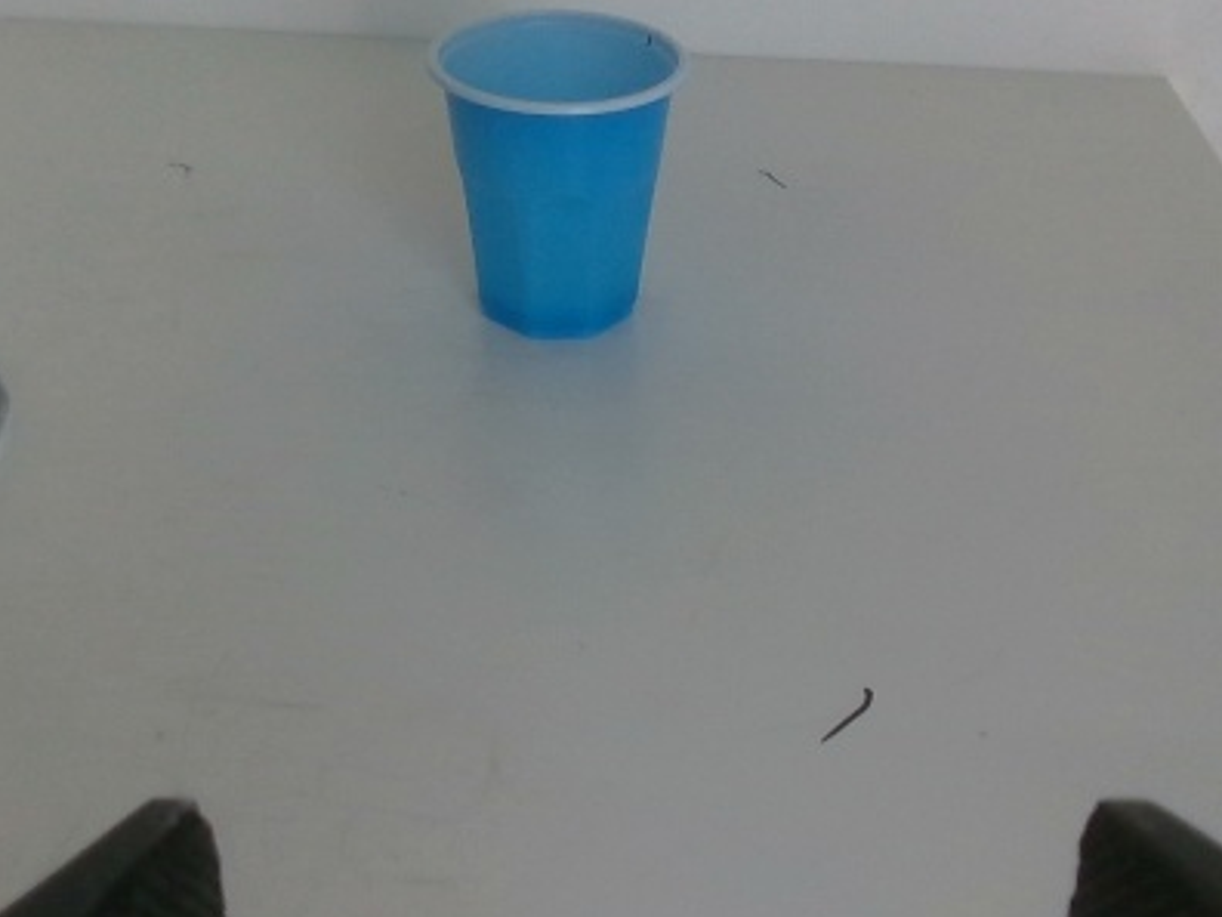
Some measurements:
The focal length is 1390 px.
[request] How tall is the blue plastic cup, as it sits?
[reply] Its top is 8.0 centimetres up.
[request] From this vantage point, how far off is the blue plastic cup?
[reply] The blue plastic cup sits about 37.3 centimetres away.
